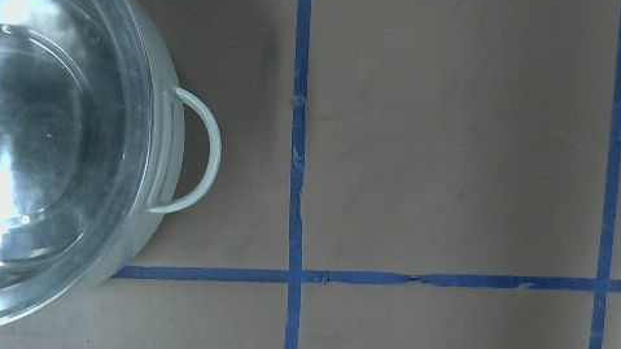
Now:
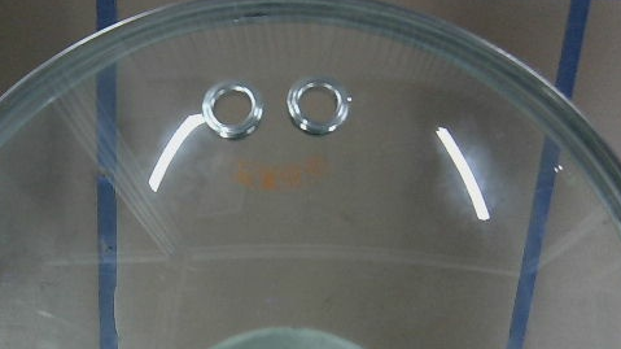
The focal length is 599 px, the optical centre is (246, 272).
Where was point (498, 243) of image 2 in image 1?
[588, 144]
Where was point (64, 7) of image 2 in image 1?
out of view
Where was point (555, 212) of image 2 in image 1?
out of view
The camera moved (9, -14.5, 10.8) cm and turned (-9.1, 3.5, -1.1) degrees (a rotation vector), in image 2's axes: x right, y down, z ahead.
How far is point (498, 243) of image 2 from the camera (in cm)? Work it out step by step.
Same point in image 1: (588, 144)
Lens distortion: small
Without the rotation = (588, 144) rotated by (9.1, -3.5, 1.1) degrees = (559, 53)
Parallax in y = 53 - 243 = -190 px
Pixels from centre = 53 - 272 = -219 px
Depth = (focal length * move down - pixels from centre * move ahead) / parallax = (599 * (-14.5) - (-219) * 10.8) / (-190) = (-8685.5 - (-2365.2)) / (-190) = -6320.3 / (-190) = 33.3 cm
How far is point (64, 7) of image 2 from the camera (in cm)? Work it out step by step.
Same point in image 1: out of view, so can't triangulate
Estimated depth ~ 29.0 cm
